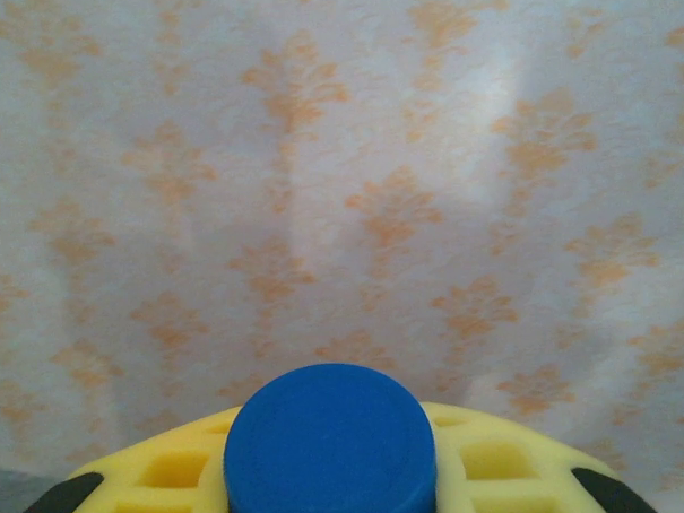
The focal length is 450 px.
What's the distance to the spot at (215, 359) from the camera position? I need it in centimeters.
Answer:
34.7
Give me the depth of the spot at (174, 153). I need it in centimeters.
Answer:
27.0
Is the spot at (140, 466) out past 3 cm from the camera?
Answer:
yes
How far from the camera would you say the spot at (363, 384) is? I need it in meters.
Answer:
0.071
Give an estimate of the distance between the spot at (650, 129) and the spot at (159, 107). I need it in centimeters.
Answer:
27.8
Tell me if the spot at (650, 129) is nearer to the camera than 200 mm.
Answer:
no
